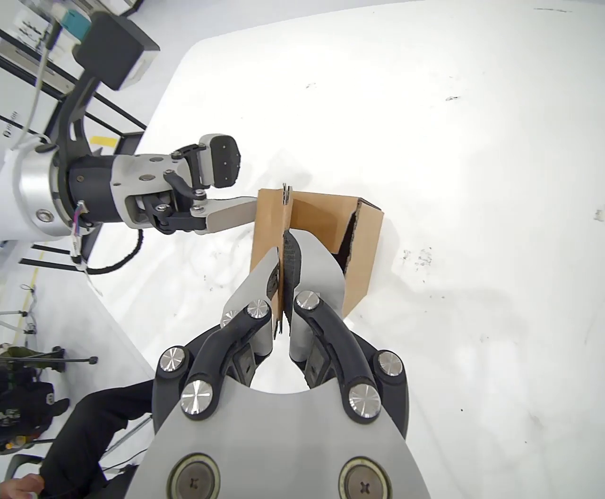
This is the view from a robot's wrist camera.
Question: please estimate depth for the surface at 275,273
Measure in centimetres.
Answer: Approximately 11.4 centimetres

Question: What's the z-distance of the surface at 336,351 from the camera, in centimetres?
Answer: Approximately 6.7 centimetres

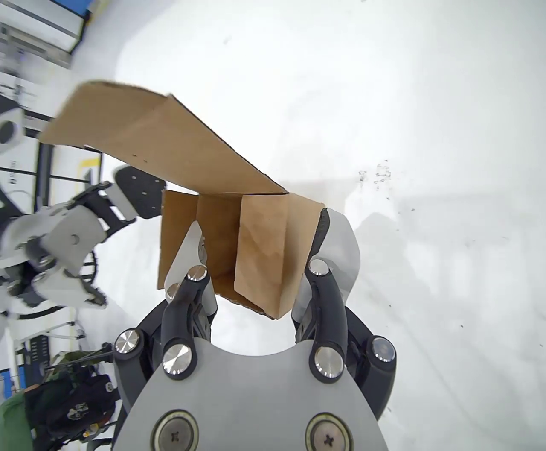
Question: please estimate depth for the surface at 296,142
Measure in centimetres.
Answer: Approximately 20.5 centimetres

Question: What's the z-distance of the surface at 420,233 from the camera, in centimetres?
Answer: Approximately 14.3 centimetres

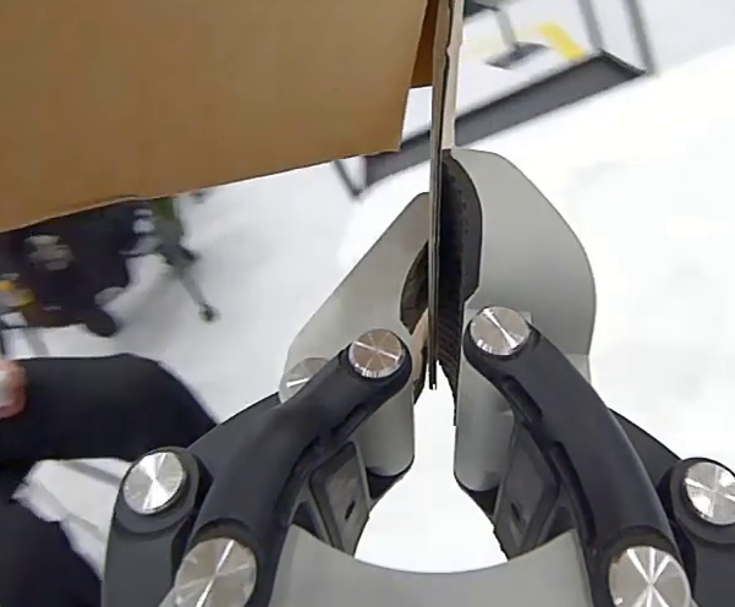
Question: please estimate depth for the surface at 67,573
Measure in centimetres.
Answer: Approximately 86.2 centimetres

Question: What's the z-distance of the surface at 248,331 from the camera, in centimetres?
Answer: Approximately 179.5 centimetres

